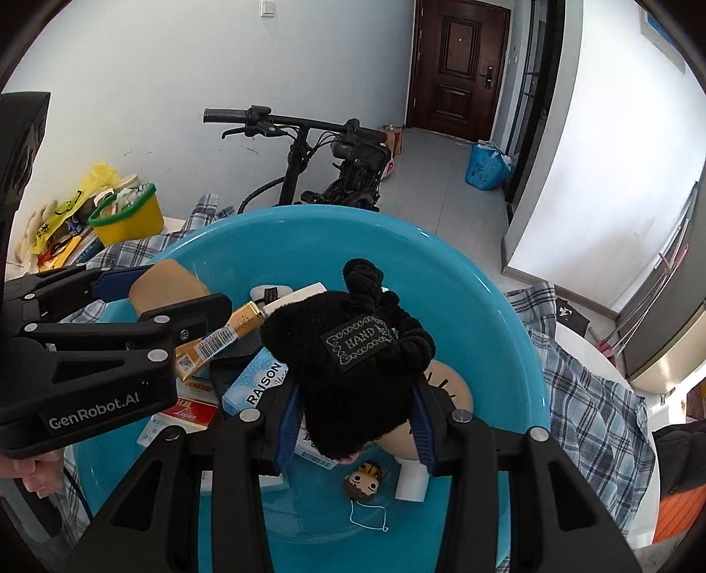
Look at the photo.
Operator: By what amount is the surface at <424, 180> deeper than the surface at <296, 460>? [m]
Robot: 1.949 m
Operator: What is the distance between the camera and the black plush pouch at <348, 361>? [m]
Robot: 0.093 m
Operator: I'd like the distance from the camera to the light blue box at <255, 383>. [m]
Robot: 0.173 m
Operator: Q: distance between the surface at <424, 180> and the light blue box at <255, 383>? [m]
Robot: 2.331 m
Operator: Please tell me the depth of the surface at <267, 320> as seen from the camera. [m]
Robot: 0.112 m
